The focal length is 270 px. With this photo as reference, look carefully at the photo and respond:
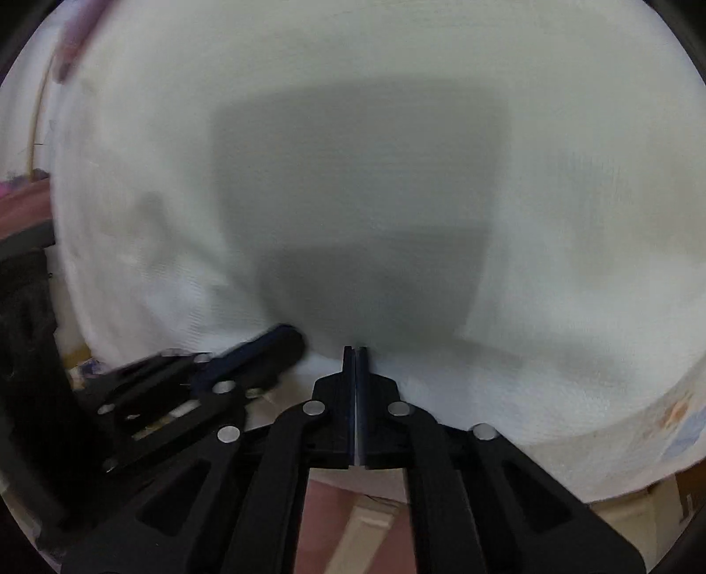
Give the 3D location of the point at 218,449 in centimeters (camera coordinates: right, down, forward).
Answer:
(-3.5, 4.2, 5.6)

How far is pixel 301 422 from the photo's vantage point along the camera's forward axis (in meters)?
0.07

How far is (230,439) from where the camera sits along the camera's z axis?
0.197ft

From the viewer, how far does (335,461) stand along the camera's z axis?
6.4 cm

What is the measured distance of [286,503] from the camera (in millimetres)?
44

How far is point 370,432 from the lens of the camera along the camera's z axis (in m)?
0.07

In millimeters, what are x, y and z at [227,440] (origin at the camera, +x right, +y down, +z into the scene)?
(-34, 41, 59)

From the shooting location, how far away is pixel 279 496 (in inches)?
1.79

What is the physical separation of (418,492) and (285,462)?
33mm

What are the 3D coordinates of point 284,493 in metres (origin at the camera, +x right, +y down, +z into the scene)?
(-0.015, 0.046, 0.047)

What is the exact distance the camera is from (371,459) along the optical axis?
6.4cm

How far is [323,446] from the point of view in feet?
0.22

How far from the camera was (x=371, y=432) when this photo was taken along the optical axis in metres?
0.07
